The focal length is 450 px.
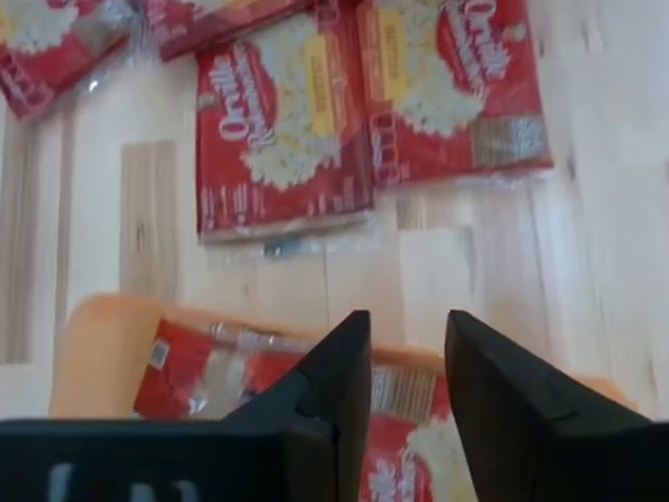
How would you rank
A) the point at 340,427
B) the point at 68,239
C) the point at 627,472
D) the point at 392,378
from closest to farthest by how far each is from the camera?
the point at 627,472 → the point at 340,427 → the point at 392,378 → the point at 68,239

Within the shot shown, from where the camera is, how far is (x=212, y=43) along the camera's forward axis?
279 millimetres

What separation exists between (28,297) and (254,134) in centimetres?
17.8

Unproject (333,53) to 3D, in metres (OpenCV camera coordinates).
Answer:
(0.000, -0.118, 0.267)

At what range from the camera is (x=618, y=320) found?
23.4 cm

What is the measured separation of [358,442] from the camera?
83mm

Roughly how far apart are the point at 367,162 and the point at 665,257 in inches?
6.87

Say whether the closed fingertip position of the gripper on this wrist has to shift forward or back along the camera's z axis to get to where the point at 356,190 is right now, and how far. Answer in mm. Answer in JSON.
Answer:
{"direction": "forward", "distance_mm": 147}

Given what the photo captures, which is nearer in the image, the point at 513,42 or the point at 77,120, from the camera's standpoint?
the point at 513,42

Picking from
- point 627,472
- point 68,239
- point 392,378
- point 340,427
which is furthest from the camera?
point 68,239

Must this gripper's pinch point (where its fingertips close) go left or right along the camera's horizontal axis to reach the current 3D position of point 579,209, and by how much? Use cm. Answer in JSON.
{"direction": "right", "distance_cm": 12.2}

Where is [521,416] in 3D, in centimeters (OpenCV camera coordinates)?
(2.7, 2.3, 6.1)

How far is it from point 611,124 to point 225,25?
9.28 inches

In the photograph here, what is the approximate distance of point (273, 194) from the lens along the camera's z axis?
0.855ft

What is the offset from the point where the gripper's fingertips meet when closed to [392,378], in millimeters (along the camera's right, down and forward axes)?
(13, 49, 130)

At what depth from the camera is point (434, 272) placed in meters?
0.256

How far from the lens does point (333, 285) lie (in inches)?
10.47

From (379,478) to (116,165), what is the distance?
248 millimetres

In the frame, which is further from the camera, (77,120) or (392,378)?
(77,120)

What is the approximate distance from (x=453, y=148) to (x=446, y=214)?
0.038 meters

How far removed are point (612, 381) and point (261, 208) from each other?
0.709ft

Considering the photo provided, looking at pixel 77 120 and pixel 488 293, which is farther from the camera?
pixel 77 120

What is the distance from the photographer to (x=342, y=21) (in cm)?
27.1

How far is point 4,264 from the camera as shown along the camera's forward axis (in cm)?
30.0

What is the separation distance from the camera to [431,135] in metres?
0.256

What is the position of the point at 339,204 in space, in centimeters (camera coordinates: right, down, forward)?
(0.3, -2.6, 25.4)

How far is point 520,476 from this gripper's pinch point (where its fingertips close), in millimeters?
48
